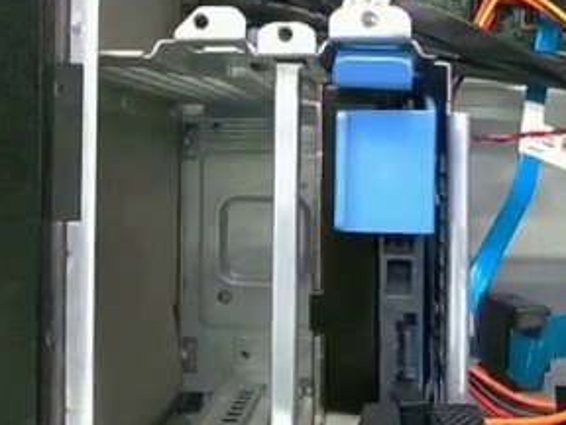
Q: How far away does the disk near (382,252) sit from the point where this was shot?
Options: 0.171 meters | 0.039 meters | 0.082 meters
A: 0.171 meters
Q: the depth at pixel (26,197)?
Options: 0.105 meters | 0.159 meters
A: 0.159 meters
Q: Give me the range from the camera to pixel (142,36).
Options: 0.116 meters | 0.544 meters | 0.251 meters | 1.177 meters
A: 0.251 meters
